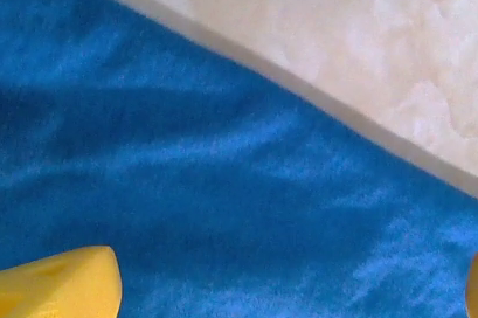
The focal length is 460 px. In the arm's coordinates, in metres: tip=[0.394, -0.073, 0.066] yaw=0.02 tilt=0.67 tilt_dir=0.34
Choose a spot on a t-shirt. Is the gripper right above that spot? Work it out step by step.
T-shirt: at (215, 207)
Where the gripper would land: (197, 196)
Error right in the image: about 0.006 m
Error up in the image: about -0.005 m
Image right, in the arm's axes = (cos(yaw), sin(yaw)) = (cos(0.02), sin(0.02)) = (1.000, 0.020)
Image up, in the arm's axes = (-sin(yaw), cos(yaw)) = (-0.020, 1.000)
Move = error right * image right + error up * image up = 0.006 * (1.000, 0.020) + (-0.005) * (-0.020, 1.000) = (0.006, -0.005) m
New position = tip + move = (0.394, -0.073) + (0.006, -0.005) = (0.400, -0.078) m
Distance to move = sqrt(0.006^2 + (-0.005)^2) = 0.008 m
Lined up (within 0.02 m)? 0.008 < 0.02, so yes
